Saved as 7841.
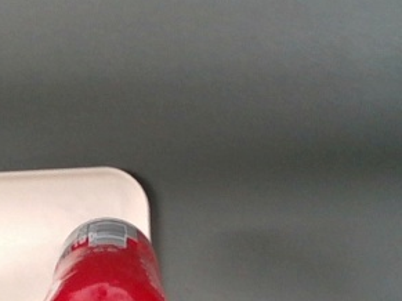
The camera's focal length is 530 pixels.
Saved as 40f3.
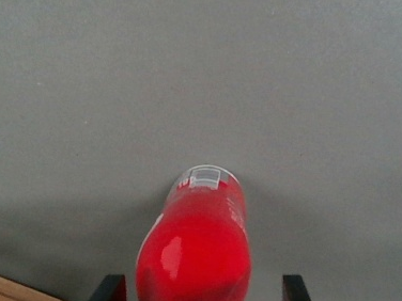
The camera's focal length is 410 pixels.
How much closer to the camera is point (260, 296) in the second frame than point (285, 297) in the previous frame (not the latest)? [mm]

132

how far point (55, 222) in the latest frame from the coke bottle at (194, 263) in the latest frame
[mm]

177

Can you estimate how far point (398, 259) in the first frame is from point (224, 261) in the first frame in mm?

138

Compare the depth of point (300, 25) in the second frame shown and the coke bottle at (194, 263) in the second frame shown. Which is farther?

point (300, 25) in the second frame shown

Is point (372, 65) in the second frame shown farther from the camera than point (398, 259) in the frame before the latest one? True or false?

false

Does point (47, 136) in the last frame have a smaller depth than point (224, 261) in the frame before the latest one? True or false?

true

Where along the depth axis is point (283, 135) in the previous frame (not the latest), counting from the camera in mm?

443

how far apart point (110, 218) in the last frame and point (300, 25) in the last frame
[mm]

185

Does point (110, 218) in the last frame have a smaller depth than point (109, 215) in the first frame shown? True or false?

true

